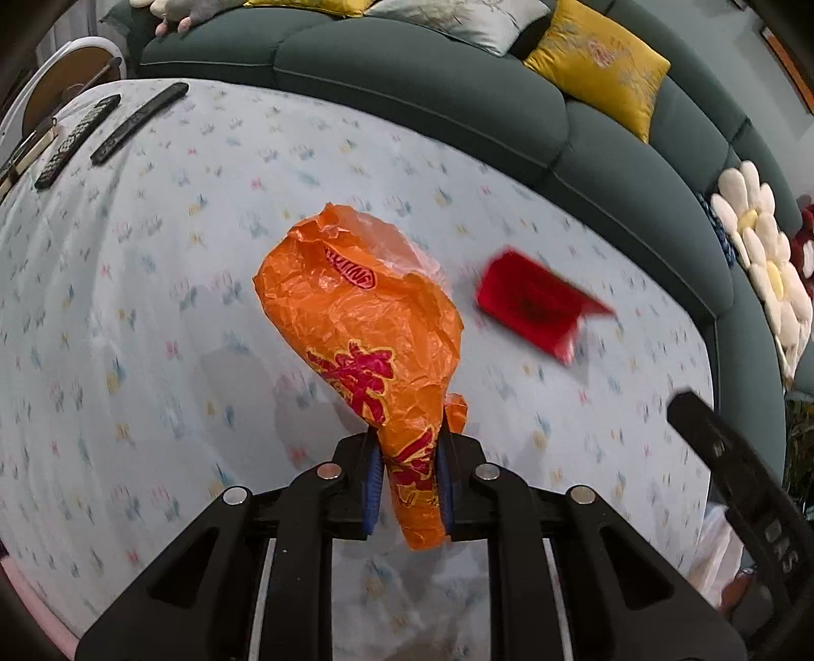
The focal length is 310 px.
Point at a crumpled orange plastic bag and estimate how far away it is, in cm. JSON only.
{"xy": [355, 325], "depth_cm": 9.0}
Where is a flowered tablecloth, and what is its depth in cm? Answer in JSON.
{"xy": [152, 304], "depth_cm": 15.1}
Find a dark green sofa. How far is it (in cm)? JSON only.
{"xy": [433, 86], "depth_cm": 49.3}
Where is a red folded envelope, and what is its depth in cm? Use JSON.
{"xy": [539, 304], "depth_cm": 21.8}
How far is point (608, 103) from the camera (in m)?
0.589
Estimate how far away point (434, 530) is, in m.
0.107
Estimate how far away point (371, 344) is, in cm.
8.9
